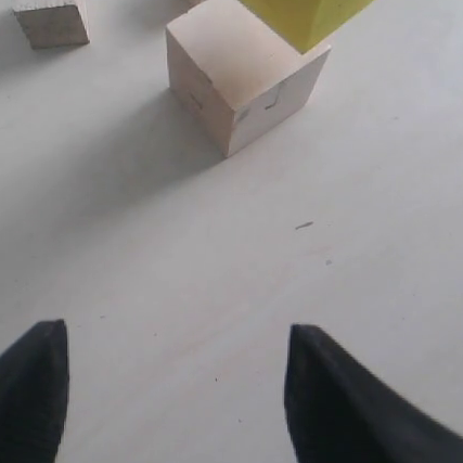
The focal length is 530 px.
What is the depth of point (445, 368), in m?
0.372
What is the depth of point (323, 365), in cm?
9.6
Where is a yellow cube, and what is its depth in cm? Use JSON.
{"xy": [303, 11], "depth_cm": 26.3}
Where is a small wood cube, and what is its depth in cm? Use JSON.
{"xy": [238, 76], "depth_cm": 34.5}
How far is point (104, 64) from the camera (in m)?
0.446
